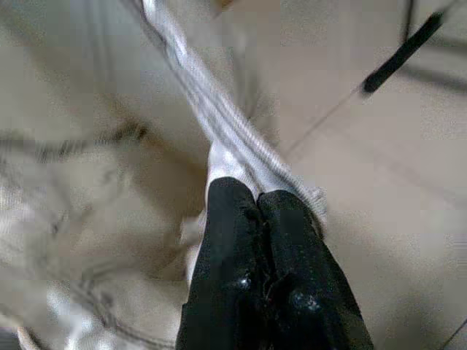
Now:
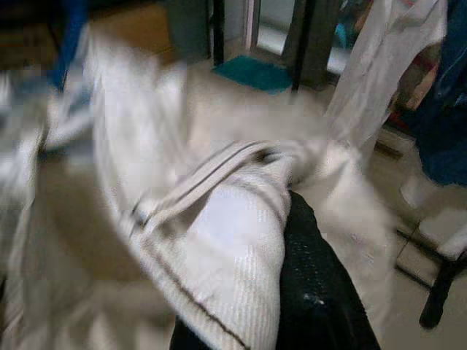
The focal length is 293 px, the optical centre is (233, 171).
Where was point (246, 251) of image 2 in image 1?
moved
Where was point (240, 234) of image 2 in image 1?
moved
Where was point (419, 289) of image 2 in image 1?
out of view
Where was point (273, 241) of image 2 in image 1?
moved
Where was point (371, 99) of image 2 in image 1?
out of view
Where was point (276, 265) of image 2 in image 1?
moved
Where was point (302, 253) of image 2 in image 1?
on the gripper
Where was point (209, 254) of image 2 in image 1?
moved
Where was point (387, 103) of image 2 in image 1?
out of view
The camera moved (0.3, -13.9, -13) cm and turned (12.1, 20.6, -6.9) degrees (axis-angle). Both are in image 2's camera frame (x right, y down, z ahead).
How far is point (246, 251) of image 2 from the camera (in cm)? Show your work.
In image 1: it moved, so can't triangulate
Depth ≈ 6.1 cm
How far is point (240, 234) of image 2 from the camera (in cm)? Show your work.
In image 1: it moved, so can't triangulate
Depth ≈ 6.3 cm
